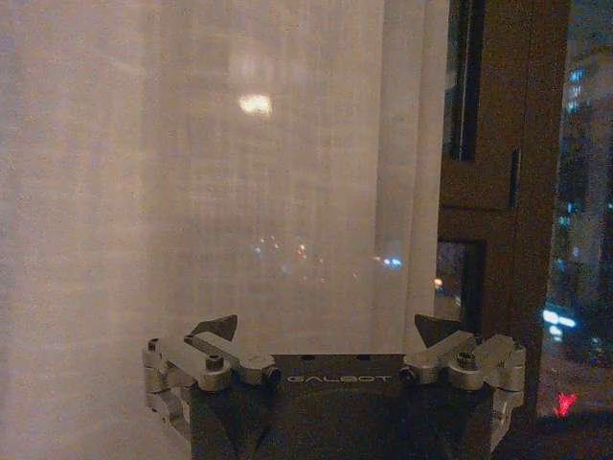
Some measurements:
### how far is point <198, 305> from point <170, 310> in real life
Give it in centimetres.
approximately 2.8 centimetres

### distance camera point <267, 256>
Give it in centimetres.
approximately 40.8 centimetres

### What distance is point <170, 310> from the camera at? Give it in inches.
approximately 14.9 inches

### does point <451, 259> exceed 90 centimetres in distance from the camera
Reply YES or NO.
NO

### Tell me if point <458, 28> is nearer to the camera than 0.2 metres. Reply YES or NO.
NO

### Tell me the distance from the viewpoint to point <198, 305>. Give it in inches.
approximately 15.0 inches

